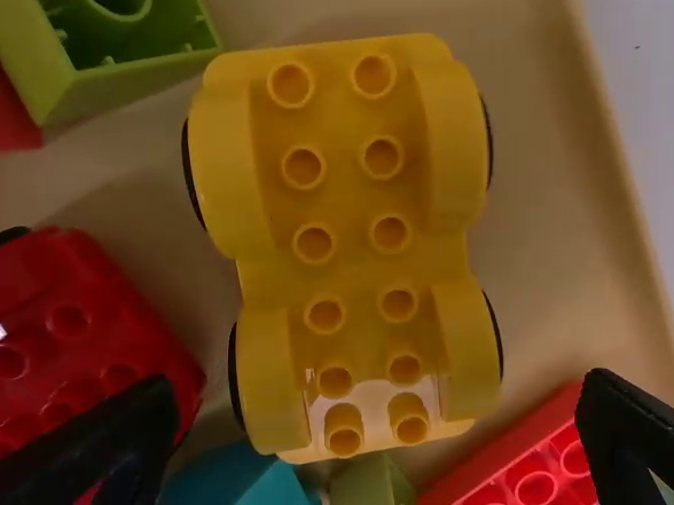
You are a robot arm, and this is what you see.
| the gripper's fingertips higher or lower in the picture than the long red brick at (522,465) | higher |
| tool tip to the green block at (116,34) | 9 cm |
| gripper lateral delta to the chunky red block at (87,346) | left 7 cm |
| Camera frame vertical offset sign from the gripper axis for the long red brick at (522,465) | down |
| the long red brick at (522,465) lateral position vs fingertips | right 4 cm |
